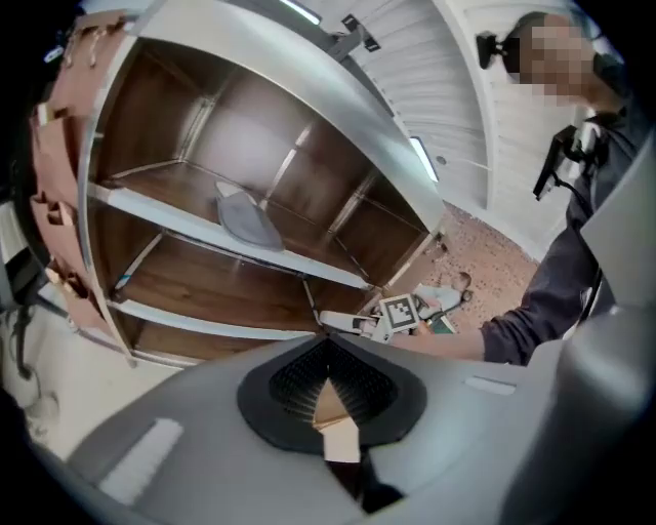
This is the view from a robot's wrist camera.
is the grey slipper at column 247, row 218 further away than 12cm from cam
Yes.

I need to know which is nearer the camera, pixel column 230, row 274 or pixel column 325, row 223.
pixel column 230, row 274

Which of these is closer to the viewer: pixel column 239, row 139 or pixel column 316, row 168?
pixel column 239, row 139

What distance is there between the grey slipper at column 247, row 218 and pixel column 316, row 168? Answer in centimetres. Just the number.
44.5

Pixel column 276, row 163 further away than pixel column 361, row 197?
No.

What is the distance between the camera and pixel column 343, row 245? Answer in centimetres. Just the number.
68.5

